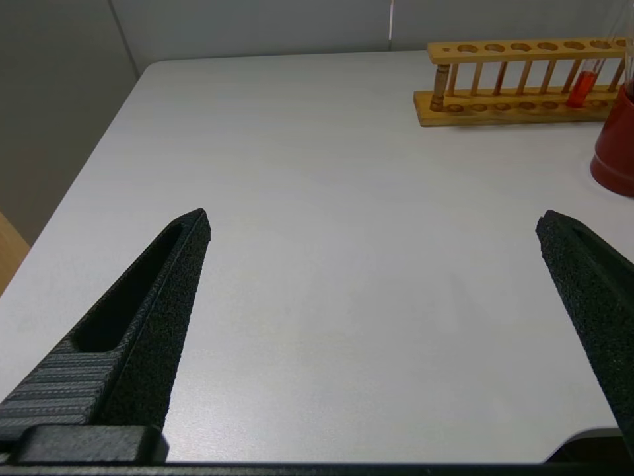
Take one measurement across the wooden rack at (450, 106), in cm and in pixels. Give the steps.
Actual size ≈ 7.9 cm
Edge pixels: (518, 40), (521, 122)
Size in the image = √((521 - 518)² + (122 - 40)²) = 82 px
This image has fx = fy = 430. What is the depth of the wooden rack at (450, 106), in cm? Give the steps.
Depth = focal length × actual size / size in the image = 430 × 7.9 / 82 = 41.4 cm
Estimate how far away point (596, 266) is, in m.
0.09
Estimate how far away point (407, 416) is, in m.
0.24
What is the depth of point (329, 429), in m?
0.23
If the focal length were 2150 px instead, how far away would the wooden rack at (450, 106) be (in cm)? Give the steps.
Depth = focal length × actual size / size in the image = 2150 × 7.9 / 82 = 207.1 cm
